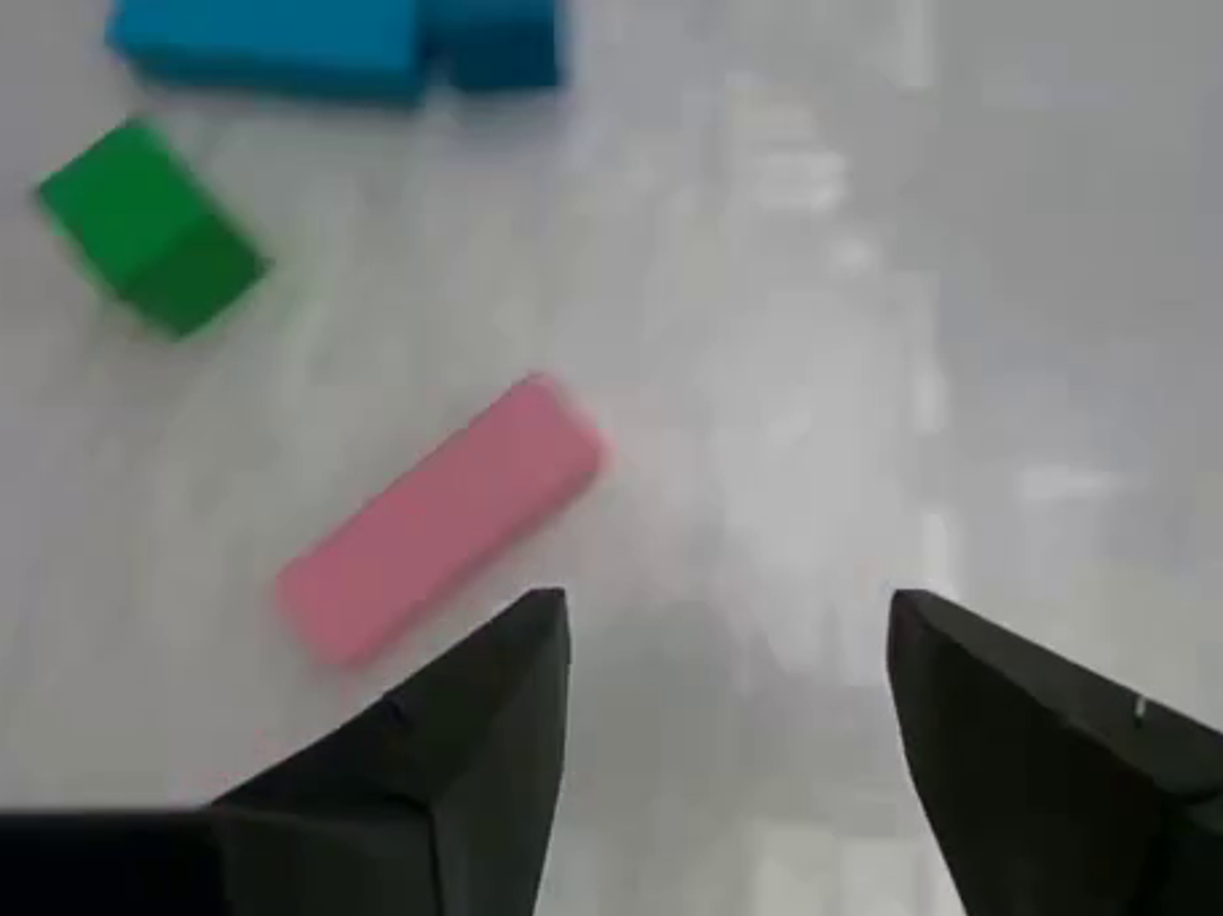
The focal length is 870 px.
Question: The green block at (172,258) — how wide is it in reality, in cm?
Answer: Close to 2.7 centimeters.

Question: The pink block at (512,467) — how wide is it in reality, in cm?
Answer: Close to 2.5 centimeters.

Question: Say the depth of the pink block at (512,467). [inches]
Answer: Maybe 7.4 inches.

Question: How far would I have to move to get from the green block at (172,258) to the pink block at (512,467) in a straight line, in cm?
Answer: Estimated: 8.4 centimeters.

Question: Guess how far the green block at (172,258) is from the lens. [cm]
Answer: Around 18.3 centimeters.

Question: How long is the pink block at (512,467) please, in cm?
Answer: Probably 7.4 centimeters.

